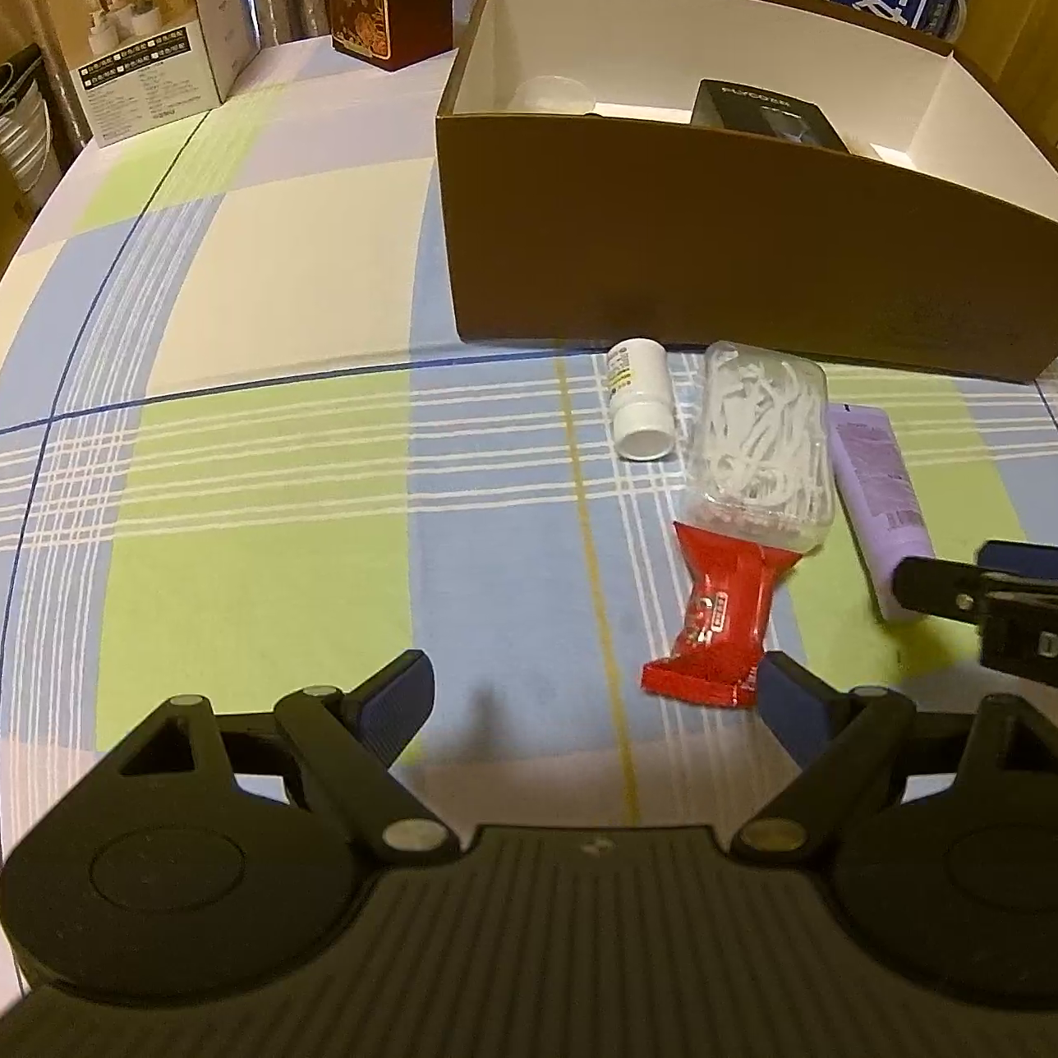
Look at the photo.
If the image is covered over from the bottom upward, is the purple tube hidden before the red packet at [715, 659]?
Answer: no
If the arm slides the purple tube to the right in the image, does that move it toward or away from the red packet at [715, 659]?
Answer: away from
Rotate the picture so its left edge becomes the top. Is the small white bottle at [641, 403] now above or below the purple tube?
Answer: above
